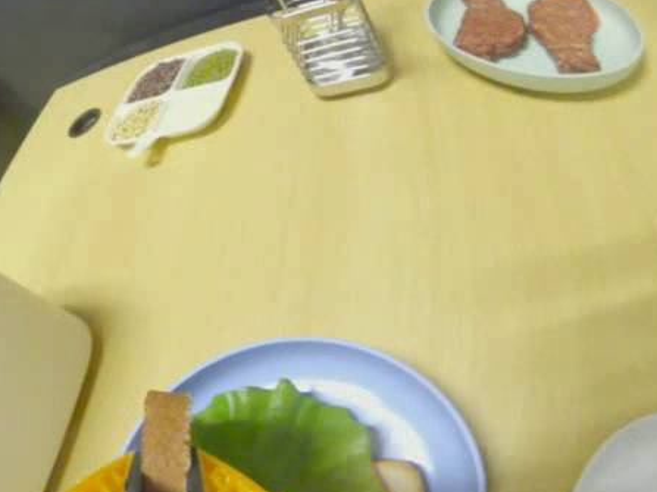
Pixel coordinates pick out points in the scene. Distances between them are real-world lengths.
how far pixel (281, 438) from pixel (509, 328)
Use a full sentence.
The real-world distance between pixel (281, 438) and pixel (509, 328) is approximately 14.5cm.
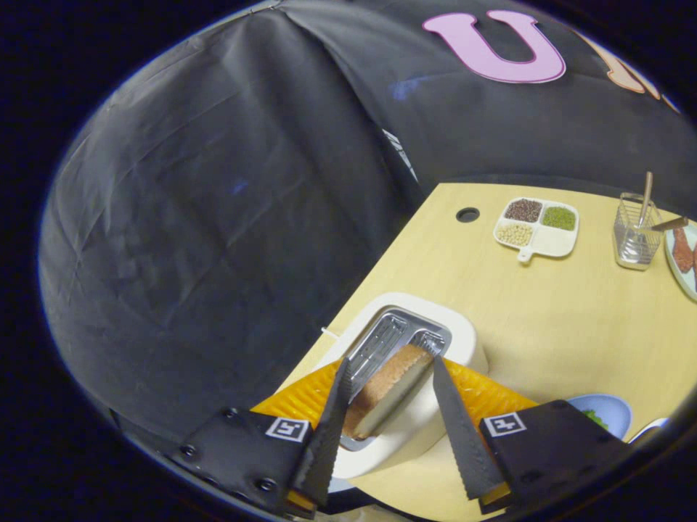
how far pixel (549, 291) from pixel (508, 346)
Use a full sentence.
The real-world distance between pixel (549, 291) and pixel (508, 346) is approximately 12.0cm.
